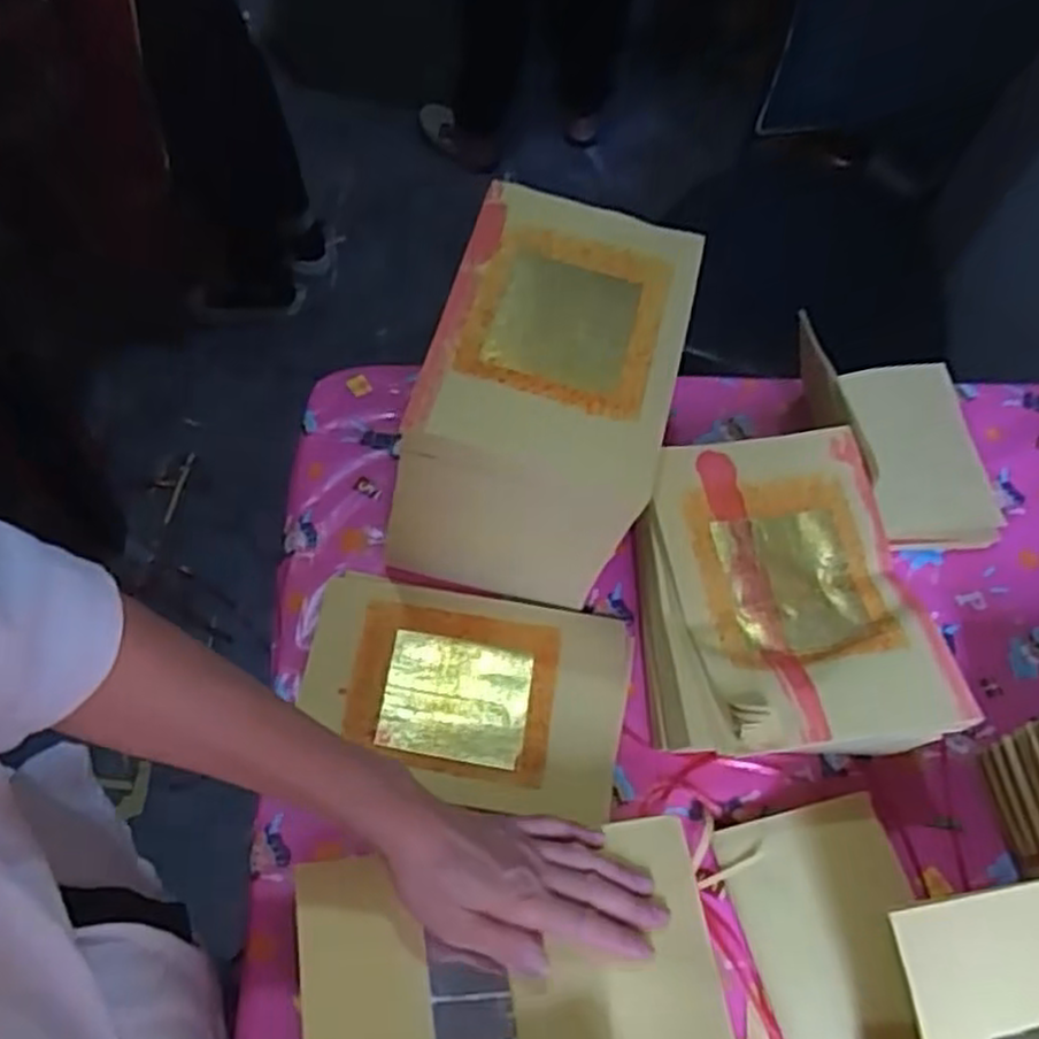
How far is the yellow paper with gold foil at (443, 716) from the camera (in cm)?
65.2
